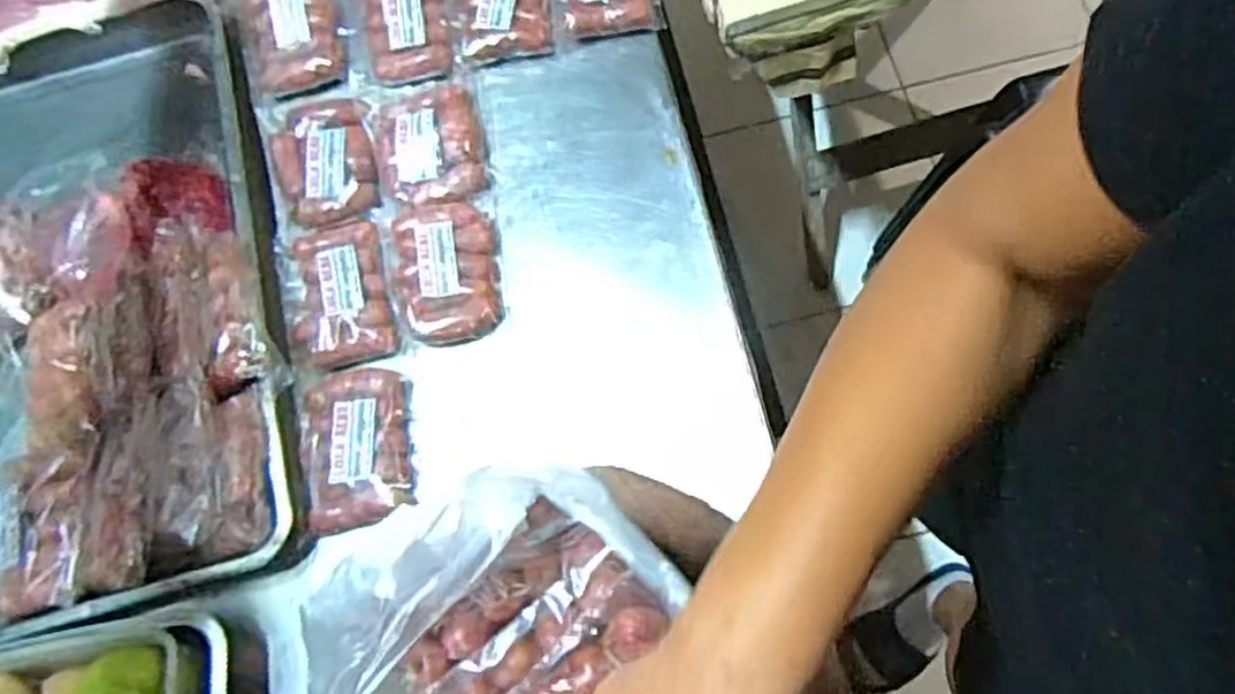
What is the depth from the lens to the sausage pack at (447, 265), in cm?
74.8
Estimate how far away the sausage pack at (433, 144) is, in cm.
78.3
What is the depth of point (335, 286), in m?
0.732
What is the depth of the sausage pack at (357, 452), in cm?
69.4
